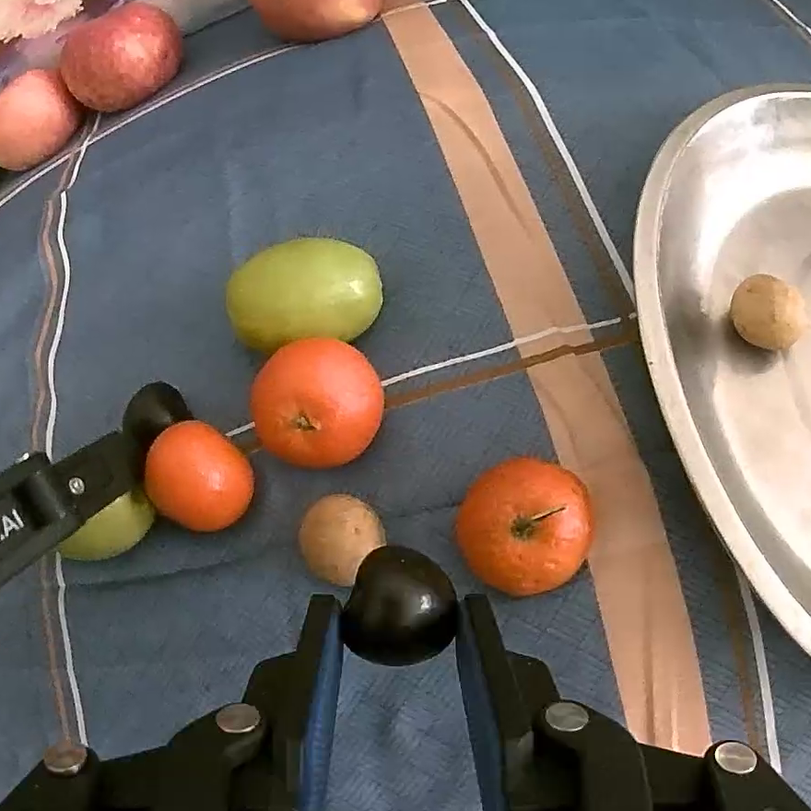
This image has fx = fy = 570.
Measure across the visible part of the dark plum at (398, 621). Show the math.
True size: about 2.5 cm
Endpoints: (383, 664), (424, 554)
Size in pixels = sqrt((424 - 383)^2 + (664 - 554)^2) = 117 px
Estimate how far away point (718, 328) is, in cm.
16.0
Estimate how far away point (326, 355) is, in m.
0.158
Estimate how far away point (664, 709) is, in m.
0.139
